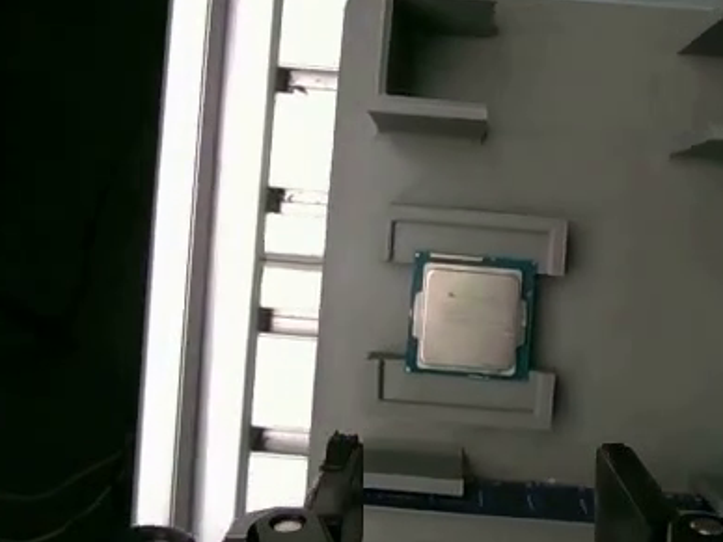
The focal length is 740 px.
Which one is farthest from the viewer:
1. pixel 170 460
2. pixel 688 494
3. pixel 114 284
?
pixel 114 284

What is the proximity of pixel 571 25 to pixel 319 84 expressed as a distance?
0.084 meters

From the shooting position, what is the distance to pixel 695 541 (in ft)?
0.336

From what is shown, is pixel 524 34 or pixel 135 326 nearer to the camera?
pixel 524 34

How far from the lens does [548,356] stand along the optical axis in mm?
233

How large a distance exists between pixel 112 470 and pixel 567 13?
1.087 metres

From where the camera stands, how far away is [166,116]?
25.1 cm

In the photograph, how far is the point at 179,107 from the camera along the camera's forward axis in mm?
250

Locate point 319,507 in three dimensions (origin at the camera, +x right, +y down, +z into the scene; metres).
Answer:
(-0.007, 0.038, 0.124)

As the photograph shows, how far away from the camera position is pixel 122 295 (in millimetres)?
1130

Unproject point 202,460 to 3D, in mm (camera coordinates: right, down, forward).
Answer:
(-53, 63, 258)

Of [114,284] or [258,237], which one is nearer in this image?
[258,237]

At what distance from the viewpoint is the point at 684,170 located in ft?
0.735

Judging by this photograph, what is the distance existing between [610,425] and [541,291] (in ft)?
0.159

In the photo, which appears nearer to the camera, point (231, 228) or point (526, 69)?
point (526, 69)

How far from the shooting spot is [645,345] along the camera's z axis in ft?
0.752

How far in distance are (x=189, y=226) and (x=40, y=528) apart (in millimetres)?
1087

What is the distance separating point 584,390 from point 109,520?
1.078 metres

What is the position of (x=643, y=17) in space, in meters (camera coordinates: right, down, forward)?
(0.090, -0.081, 0.223)

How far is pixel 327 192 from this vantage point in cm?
24.7

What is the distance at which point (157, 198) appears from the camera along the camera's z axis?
0.829 ft

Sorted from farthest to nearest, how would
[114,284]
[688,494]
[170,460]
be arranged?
[114,284] > [170,460] > [688,494]

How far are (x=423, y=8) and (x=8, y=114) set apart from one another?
3.521 feet
